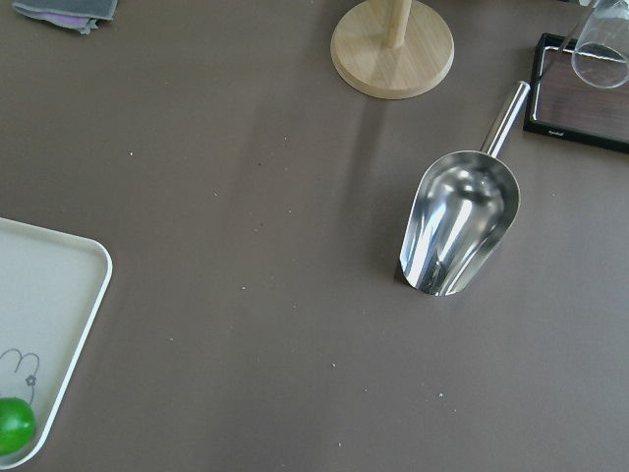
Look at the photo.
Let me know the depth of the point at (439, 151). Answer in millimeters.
The point at (439, 151) sits about 515mm away.
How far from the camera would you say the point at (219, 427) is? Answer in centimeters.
I'd say 42.1cm.
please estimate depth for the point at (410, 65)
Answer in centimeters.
Close to 54.3cm.
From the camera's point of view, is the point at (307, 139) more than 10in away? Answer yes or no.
Yes.
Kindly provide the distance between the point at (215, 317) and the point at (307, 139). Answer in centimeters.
Around 22.4cm.
